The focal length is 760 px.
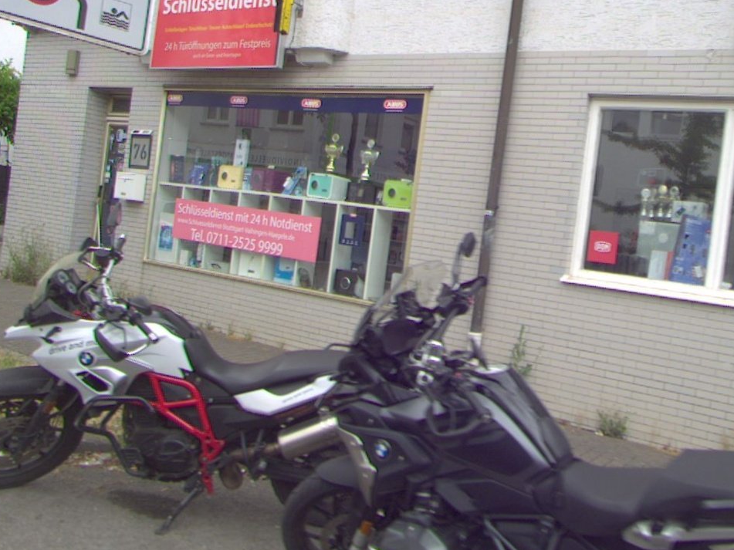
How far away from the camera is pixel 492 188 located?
21.4 ft

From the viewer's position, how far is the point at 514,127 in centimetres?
654

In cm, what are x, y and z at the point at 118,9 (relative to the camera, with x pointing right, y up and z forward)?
(-178, 186, 584)

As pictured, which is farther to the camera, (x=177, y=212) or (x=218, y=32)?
(x=177, y=212)

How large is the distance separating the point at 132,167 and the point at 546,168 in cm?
561

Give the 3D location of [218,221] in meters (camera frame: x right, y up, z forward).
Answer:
(-1.64, 0.59, 8.94)

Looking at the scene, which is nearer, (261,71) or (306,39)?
(306,39)

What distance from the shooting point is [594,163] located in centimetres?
616

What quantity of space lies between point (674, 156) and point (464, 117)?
3.77 metres

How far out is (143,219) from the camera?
383 inches

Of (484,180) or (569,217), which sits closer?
(569,217)

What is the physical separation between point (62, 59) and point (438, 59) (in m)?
6.15

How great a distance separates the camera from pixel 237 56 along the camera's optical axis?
8.35 metres

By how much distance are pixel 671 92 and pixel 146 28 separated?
4030 millimetres

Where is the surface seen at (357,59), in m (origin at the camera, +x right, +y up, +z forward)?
(-0.07, 2.09, 7.71)

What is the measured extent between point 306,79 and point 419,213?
2.05m

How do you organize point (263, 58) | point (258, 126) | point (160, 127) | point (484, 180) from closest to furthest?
point (484, 180) < point (263, 58) < point (160, 127) < point (258, 126)

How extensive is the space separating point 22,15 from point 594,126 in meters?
4.27

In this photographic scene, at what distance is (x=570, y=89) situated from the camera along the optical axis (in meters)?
6.17

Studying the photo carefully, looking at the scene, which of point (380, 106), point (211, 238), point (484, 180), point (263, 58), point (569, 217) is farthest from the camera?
point (211, 238)

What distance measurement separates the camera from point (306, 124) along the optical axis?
11.7m

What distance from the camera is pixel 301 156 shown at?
11.7 m

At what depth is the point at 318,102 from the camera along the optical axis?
26.3ft
